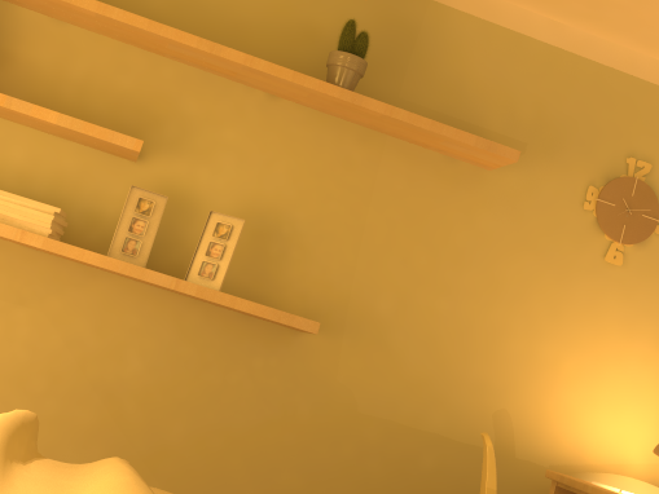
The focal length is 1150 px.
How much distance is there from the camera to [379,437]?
426 cm

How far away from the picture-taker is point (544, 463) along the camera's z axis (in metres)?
4.39

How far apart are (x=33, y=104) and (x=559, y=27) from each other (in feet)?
6.75

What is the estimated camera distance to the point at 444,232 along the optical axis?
4349 mm

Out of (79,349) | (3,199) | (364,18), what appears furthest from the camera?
(364,18)

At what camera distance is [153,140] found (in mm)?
4137

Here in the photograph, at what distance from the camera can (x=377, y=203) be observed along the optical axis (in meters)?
4.30

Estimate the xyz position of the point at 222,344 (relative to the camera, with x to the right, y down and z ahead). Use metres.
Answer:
(-0.38, 0.35, 4.16)

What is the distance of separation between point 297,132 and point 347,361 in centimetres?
86

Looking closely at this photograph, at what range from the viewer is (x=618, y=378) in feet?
14.7

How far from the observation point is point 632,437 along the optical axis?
4467mm

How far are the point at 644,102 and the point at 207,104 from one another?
1747 millimetres

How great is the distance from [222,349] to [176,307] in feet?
0.73

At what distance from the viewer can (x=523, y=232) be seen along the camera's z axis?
4413 mm

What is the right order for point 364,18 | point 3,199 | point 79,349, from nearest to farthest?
point 3,199 < point 79,349 < point 364,18

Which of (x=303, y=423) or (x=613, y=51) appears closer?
(x=303, y=423)

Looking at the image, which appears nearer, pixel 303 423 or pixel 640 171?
pixel 303 423

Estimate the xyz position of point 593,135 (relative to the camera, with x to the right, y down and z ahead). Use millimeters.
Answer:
(1045, -442, 4492)

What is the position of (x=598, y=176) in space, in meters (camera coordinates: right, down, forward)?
(1.06, -0.28, 4.49)

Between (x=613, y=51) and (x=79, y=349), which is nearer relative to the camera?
(x=79, y=349)

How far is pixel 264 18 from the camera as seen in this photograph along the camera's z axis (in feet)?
13.9

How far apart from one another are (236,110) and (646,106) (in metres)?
1.65

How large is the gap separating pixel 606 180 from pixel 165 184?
1721 millimetres
